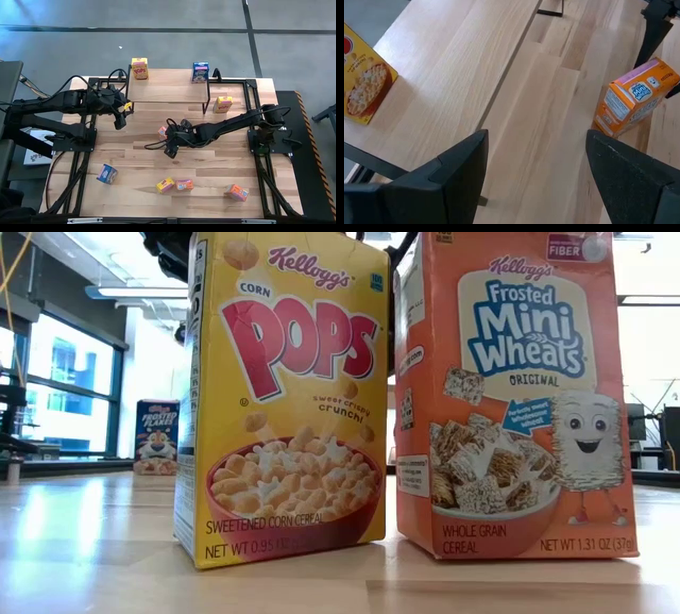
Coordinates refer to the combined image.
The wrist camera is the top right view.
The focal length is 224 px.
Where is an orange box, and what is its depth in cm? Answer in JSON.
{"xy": [637, 103], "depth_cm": 24.9}
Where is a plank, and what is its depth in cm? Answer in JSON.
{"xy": [470, 65], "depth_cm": 27.1}
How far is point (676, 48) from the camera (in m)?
0.416
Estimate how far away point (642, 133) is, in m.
0.353
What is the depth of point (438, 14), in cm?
32.1
